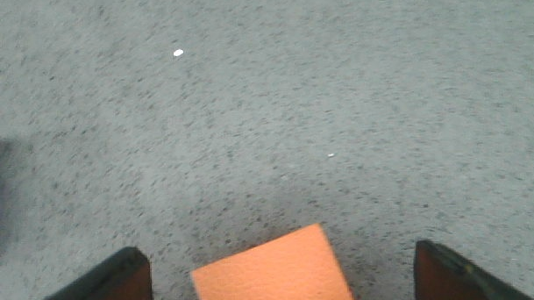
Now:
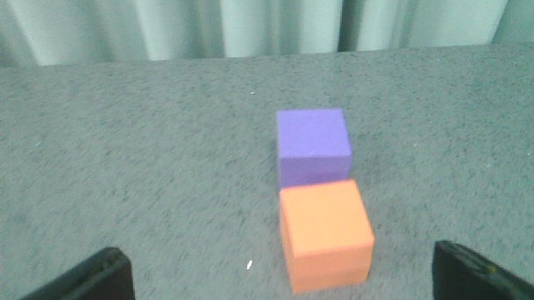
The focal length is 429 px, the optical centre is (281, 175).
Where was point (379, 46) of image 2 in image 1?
out of view
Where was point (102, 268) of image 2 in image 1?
on the gripper
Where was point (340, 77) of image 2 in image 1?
[56, 13]
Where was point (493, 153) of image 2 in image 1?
[275, 162]
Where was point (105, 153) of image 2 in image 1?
out of view
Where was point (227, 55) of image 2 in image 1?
out of view
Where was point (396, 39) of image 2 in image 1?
out of view
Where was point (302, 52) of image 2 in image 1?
out of view
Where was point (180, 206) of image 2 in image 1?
out of view
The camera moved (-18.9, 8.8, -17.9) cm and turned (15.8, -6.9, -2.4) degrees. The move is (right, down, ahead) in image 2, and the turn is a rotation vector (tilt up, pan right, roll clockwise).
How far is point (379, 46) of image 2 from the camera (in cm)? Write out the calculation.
In image 1: out of view, so can't triangulate
Depth ~ 56.9 cm
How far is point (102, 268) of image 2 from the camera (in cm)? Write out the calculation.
In image 1: it moves with the camera, so can't triangulate
Depth ~ 8.7 cm
